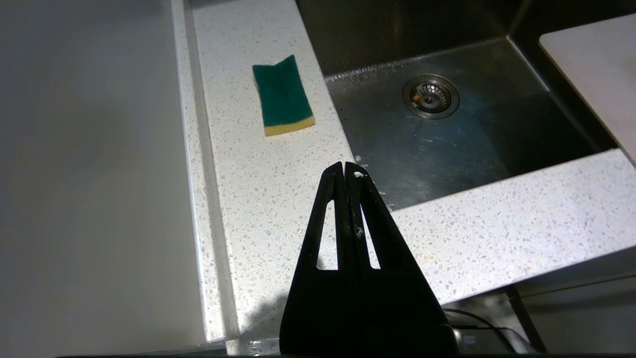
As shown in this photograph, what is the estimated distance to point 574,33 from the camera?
1.590 ft

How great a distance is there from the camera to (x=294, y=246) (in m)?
0.34

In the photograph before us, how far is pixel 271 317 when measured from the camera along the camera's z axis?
0.30 meters

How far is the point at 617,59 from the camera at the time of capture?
18.21 inches

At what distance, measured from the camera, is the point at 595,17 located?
553 mm

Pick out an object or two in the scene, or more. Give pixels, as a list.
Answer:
- sponge (282,95)
